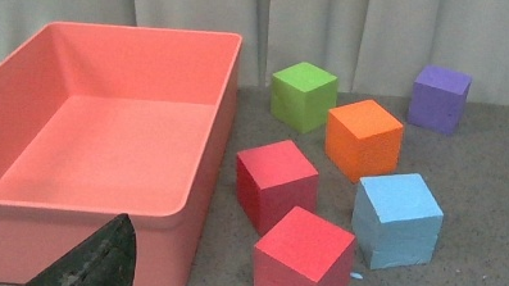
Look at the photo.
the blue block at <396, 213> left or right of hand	right
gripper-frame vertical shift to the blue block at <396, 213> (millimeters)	down: 202
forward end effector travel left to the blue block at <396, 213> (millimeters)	269
